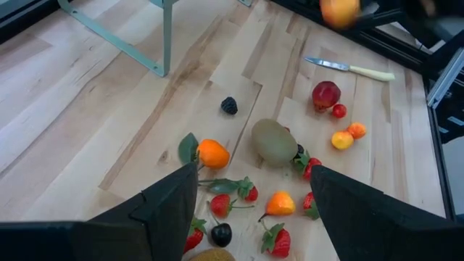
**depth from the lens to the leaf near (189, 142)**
12.7 inches

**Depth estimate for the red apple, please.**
15.8 inches

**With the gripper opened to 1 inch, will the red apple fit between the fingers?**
nope

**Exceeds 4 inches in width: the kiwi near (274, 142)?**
nope

